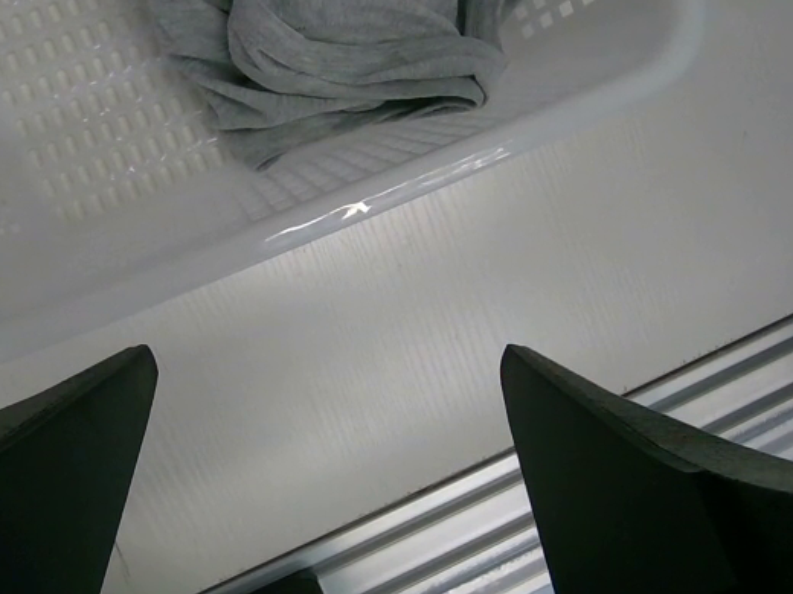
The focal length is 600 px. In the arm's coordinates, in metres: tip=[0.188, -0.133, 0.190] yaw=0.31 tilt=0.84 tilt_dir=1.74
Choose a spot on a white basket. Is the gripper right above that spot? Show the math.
White basket: at (452, 171)
Where the gripper would land: (278, 298)
Gap right in the image ≈ 0.061 m
Gap up in the image ≈ 0.057 m
Image right, in the arm's axes = (cos(yaw), sin(yaw)) = (cos(0.31), sin(0.31)) = (0.952, 0.305)
Image up, in the arm's axes = (-sin(yaw), cos(yaw)) = (-0.305, 0.952)
Move = gap right × image right + gap up × image up = 0.061 × (0.952, 0.305) + 0.057 × (-0.305, 0.952) = (0.041, 0.073) m
Target = tip + move = (0.188, -0.133) + (0.041, 0.073) = (0.229, -0.060) m
Length of the move = √(0.041² + 0.073²) = 0.084 m
Lined up (within 0.02 m)? 0.084 ≥ 0.02, so no
